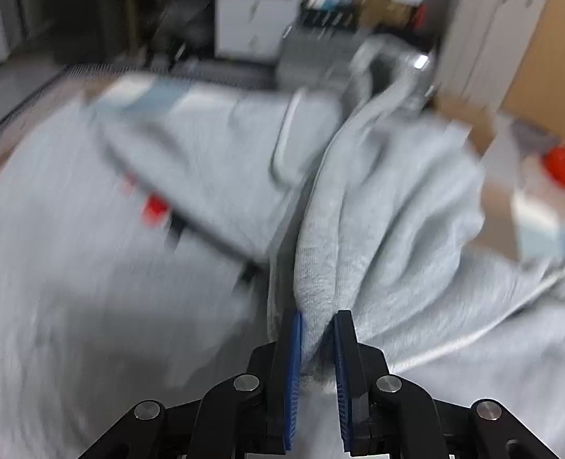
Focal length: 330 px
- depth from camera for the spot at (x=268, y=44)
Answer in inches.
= 41.4
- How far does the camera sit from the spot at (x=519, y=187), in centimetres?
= 91.7
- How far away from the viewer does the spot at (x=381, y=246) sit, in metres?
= 0.159
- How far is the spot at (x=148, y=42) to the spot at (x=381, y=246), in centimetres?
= 160.8
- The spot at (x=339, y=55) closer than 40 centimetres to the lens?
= No
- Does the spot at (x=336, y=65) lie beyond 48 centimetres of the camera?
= Yes
